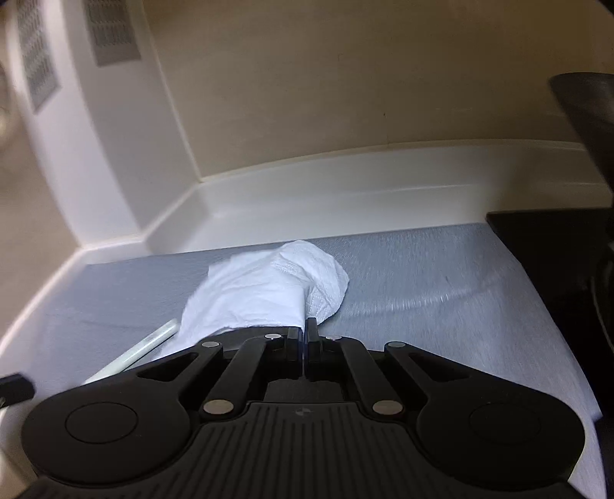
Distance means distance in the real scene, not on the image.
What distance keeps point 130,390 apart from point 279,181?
342 mm

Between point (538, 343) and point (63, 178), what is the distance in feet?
1.597

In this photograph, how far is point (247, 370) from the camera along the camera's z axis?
73 millimetres

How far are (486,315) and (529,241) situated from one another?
108 millimetres

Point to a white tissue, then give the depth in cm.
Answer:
(265, 288), 16.4 cm

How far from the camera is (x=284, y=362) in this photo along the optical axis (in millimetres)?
93

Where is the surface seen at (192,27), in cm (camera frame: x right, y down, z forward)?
(-14.5, -29.5, 26.7)

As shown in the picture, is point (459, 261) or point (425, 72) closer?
point (459, 261)

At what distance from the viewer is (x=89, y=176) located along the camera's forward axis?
10.19 inches

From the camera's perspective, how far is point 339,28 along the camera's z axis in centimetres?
25.2

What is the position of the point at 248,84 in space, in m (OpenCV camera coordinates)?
(-0.070, -0.213, 0.312)

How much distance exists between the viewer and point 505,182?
29.1 cm

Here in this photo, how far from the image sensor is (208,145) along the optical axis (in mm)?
372

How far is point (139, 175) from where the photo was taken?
29.4cm

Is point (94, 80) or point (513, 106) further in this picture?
point (513, 106)

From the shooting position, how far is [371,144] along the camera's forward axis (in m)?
0.332

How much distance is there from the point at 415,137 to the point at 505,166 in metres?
0.124

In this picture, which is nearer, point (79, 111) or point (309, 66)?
point (79, 111)
